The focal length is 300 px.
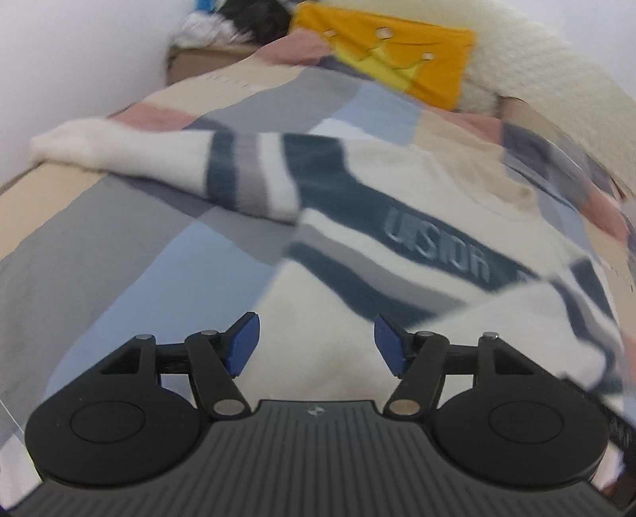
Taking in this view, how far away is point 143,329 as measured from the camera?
0.687 feet

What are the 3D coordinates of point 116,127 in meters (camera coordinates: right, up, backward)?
(-0.310, 0.189, -0.349)

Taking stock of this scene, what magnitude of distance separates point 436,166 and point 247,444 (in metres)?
0.505

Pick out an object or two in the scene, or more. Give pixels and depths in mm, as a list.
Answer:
- checked bedspread (119, 247): 258 mm

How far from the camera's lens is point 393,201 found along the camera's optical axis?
0.377m

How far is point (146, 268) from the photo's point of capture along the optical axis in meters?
0.250

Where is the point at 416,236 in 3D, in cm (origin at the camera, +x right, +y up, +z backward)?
(11.3, 1.8, -34.0)

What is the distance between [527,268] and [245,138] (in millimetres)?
462

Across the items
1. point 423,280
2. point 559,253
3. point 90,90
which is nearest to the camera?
point 423,280

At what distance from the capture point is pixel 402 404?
2.42 inches

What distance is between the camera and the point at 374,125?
0.603 m

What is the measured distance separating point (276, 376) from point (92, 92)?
47.62 inches

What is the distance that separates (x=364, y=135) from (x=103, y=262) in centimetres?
49.3

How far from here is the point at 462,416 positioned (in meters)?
0.054

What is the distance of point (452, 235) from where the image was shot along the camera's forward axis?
1.183 feet

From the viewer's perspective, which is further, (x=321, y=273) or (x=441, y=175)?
(x=441, y=175)

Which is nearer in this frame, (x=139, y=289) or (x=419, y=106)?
(x=139, y=289)

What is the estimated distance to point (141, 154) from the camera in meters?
0.328
